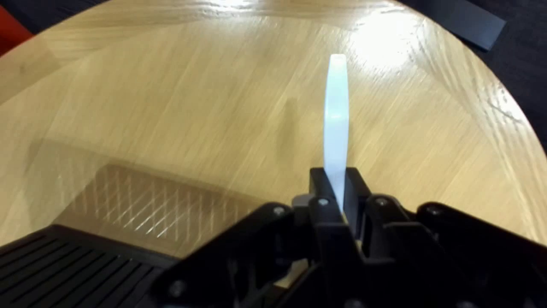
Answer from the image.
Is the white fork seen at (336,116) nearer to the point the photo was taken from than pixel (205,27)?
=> yes
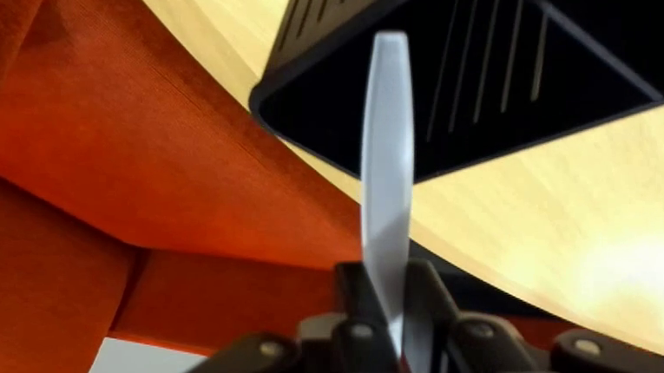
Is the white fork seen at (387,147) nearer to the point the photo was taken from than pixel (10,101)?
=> yes
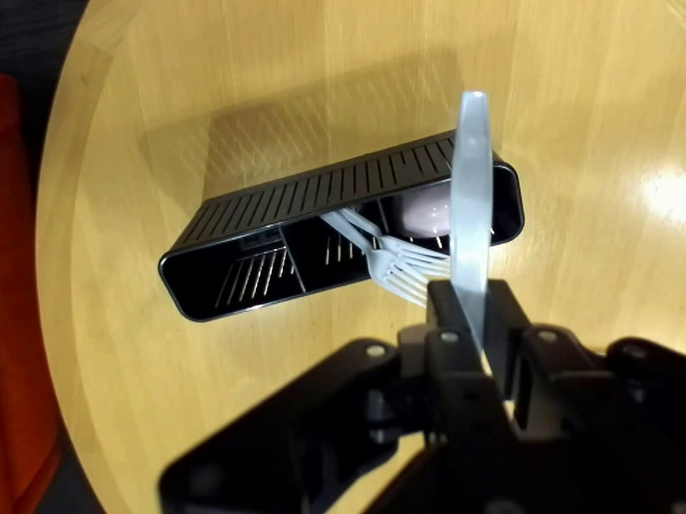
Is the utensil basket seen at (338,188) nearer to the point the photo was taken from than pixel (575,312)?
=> yes
